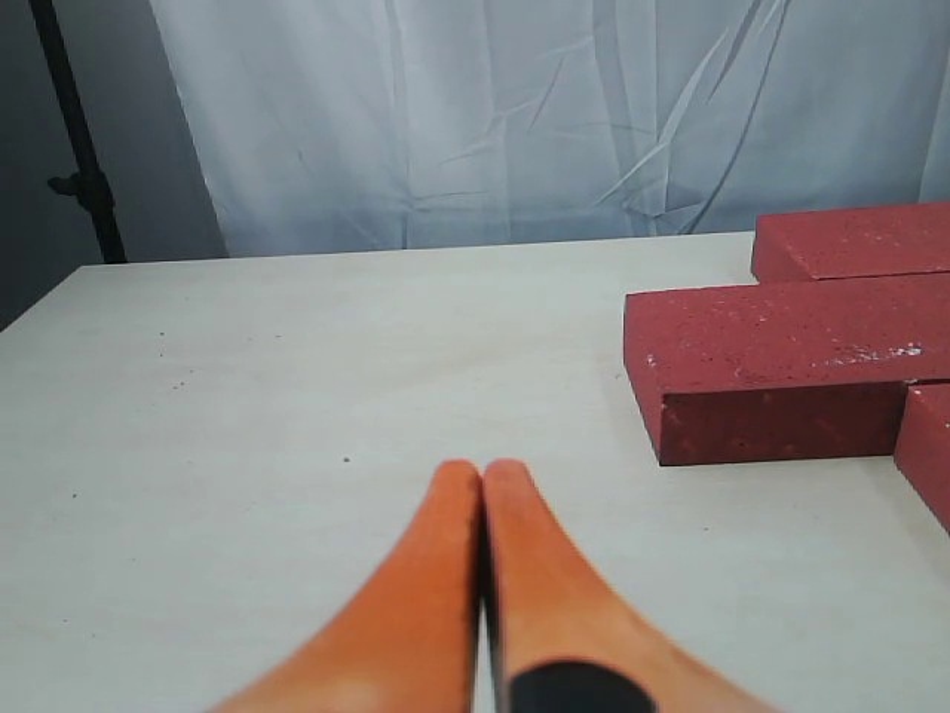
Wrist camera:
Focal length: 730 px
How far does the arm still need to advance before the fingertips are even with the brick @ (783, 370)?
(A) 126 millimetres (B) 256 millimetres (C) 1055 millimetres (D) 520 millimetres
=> (B) 256 millimetres
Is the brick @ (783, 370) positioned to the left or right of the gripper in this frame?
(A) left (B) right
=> (B) right
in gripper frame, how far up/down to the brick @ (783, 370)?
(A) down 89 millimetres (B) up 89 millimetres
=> (A) down 89 millimetres
